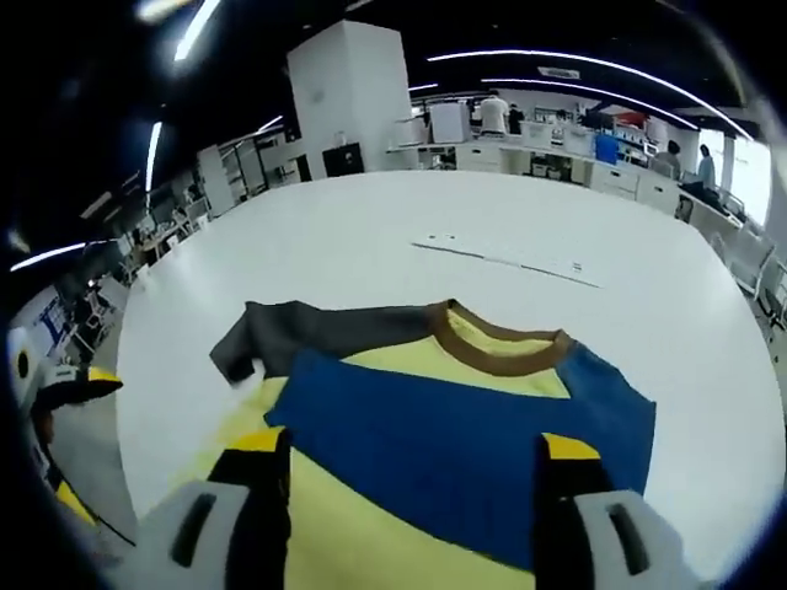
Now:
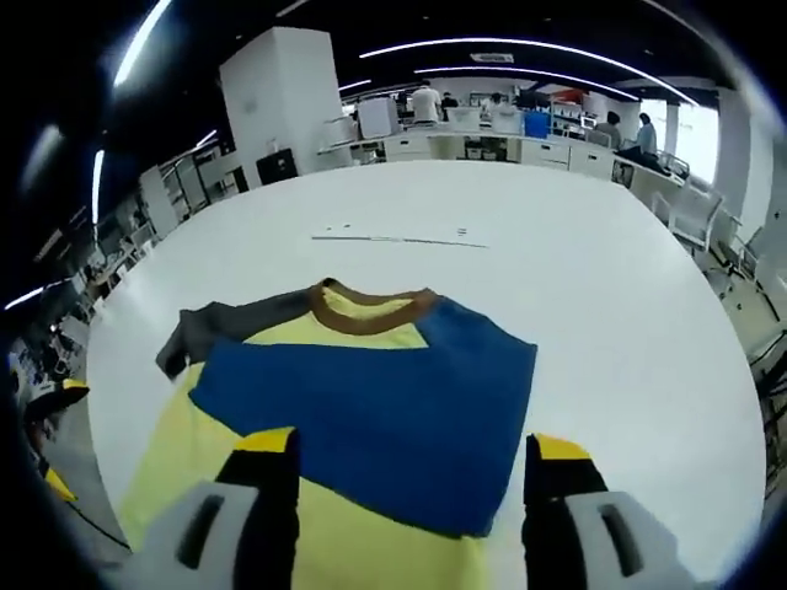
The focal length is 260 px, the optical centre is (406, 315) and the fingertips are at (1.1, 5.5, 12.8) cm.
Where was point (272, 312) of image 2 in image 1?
[379, 328]
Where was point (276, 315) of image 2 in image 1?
[385, 333]
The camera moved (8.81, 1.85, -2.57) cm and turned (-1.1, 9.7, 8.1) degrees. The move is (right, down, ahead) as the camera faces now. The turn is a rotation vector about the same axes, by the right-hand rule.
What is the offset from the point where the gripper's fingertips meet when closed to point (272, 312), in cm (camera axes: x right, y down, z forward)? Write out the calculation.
Match in image 1: (379, 328)
Lens distortion: too large to triangulate
Estimated depth ≈ 27.9 cm
Right of the camera ≈ -15.9 cm
Down from the camera ≈ -0.3 cm
From the fingertips = (right, down, depth) − fingertips = (-15.9, -0.3, 27.9) − (1.1, 5.5, 12.8) = (-17.0, -5.8, 15.1) cm
Would closing now pinch that exact spot? no
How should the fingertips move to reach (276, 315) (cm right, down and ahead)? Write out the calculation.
Match in image 1: (385, 333)
Lens distortion: too large to triangulate
Estimated depth ≈ 27.5 cm
Right of the camera ≈ -15.2 cm
Down from the camera ≈ 0.0 cm
From the fingertips = (right, down, depth) − fingertips = (-15.2, 0.0, 27.5) − (1.1, 5.5, 12.8) = (-16.3, -5.5, 14.7) cm
Would closing now pinch that exact spot? no
